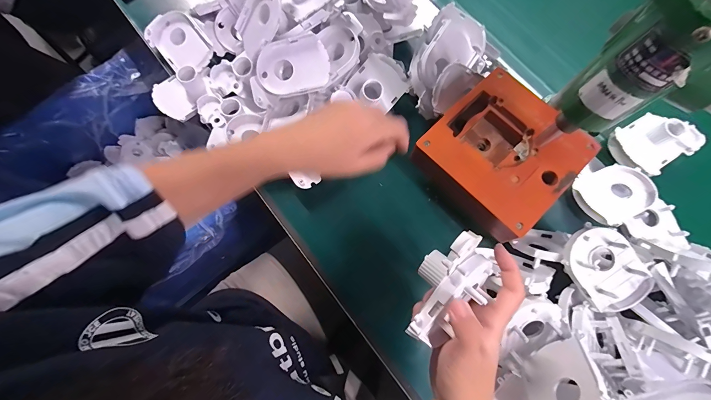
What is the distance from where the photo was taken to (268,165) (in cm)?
29.0

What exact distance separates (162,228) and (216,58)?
26.0 cm

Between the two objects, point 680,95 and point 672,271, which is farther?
point 672,271

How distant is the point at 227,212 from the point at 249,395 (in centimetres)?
37.4

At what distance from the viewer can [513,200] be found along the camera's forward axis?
13.04 inches

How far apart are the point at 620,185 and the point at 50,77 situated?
94.5 cm

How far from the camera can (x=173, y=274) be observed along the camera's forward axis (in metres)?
0.53

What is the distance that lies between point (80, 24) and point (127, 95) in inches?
17.68

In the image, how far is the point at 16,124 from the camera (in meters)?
0.57

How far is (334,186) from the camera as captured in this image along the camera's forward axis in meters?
0.39

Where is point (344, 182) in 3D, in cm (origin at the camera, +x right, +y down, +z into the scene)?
(-1.4, -2.2, 38.9)

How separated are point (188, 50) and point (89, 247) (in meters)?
0.31

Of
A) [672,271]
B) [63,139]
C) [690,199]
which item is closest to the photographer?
[672,271]

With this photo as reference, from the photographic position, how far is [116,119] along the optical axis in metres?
0.69

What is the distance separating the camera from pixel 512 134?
1.223 feet

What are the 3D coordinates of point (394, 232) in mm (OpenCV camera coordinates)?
(50, 42, 390)

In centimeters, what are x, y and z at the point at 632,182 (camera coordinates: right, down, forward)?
(34.2, -2.2, 38.1)

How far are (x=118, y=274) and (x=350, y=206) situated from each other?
0.787ft

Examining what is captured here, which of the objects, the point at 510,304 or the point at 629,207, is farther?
the point at 629,207

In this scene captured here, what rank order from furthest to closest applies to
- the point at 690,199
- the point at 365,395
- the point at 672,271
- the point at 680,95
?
the point at 690,199
the point at 365,395
the point at 672,271
the point at 680,95

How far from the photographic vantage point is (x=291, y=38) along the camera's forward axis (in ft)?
1.20

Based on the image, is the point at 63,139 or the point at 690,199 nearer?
the point at 63,139

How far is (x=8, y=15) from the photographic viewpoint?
2.403 ft
